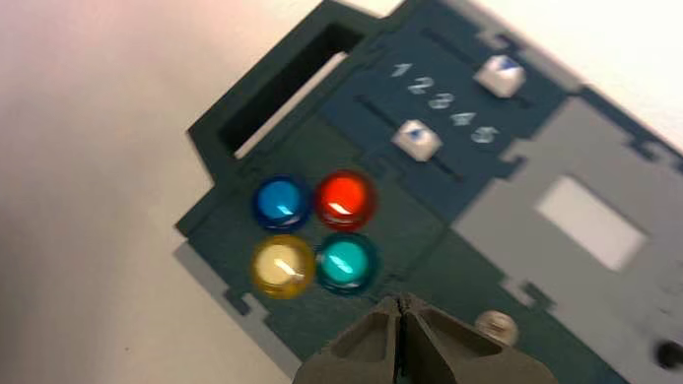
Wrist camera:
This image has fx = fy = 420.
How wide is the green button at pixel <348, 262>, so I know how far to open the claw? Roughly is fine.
32 millimeters
